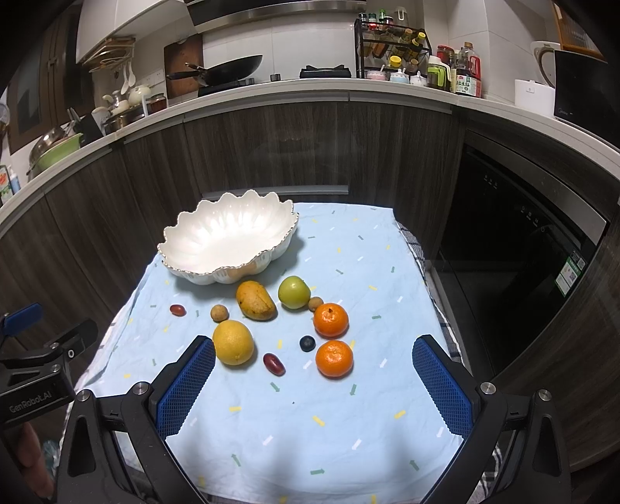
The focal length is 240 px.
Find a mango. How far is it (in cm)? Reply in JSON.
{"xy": [255, 299], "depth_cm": 33.7}
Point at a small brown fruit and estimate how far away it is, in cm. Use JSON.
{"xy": [316, 303], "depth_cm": 34.4}
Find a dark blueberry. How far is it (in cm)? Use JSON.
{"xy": [307, 343], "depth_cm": 30.0}
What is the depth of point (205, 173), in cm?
80.0
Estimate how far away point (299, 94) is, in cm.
60.5
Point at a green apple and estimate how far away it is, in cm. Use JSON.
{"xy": [293, 292], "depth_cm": 33.6}
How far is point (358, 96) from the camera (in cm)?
59.7
